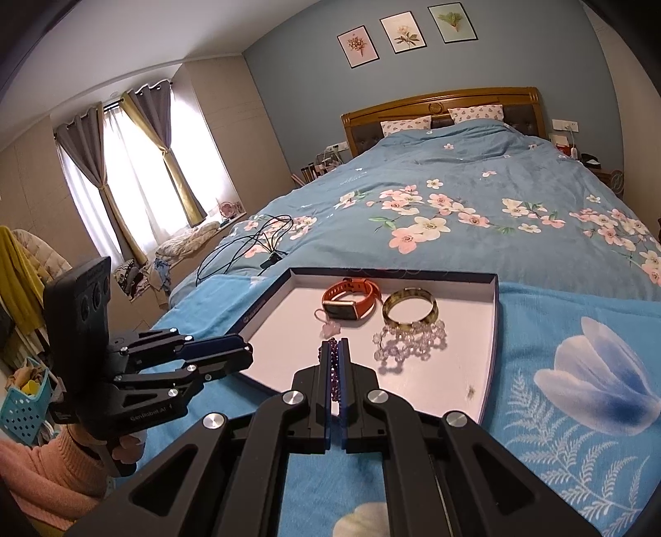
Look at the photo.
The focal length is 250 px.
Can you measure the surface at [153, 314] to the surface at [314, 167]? The distance is about 207.7 centimeters.
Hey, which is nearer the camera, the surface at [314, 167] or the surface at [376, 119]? The surface at [376, 119] is the nearer one.
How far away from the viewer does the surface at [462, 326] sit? Somewhere near 23.3 centimeters.
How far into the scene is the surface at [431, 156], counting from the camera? About 113.1 centimeters.
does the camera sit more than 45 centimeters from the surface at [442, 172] Yes.
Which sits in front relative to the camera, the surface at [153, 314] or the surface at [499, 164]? The surface at [499, 164] sits closer.
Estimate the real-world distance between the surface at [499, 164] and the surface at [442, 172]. The distance is about 33.2 centimeters.
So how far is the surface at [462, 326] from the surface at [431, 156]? Estimated: 121.2 centimeters.
